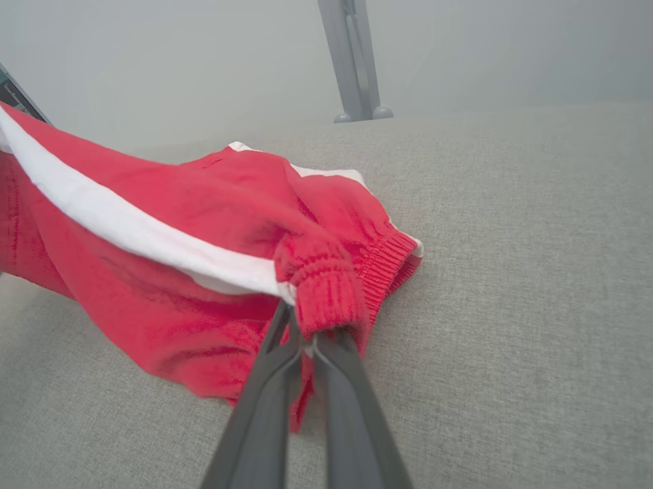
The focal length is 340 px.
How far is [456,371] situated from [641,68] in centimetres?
56.6

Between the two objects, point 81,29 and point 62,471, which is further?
point 81,29

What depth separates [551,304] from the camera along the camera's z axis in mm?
176

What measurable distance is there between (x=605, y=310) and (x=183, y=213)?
0.650 ft

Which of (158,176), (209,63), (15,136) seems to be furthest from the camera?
(209,63)

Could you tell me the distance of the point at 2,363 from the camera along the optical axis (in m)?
0.257

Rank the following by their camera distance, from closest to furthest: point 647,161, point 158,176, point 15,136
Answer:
point 158,176 → point 15,136 → point 647,161

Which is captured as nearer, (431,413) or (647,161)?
(431,413)

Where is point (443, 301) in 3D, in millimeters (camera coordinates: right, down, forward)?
(63, 32, 189)

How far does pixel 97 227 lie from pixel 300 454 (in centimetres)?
13.6

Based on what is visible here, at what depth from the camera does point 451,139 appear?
0.997 feet

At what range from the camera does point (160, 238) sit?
120 millimetres

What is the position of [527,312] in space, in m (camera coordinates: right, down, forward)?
(0.100, 0.034, 0.175)

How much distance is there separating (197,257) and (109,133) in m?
1.063

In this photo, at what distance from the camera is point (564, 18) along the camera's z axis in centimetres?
45.7

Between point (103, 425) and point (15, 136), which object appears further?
point (103, 425)

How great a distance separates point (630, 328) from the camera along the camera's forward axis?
6.27 inches

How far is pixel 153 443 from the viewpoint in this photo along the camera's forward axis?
179 mm

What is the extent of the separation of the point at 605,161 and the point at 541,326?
15.1cm

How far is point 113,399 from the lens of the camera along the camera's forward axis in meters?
0.203

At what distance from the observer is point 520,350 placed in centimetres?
16.3

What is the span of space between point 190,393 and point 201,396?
1.2cm

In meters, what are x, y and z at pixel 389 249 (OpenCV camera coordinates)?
(0.032, 0.003, 0.176)
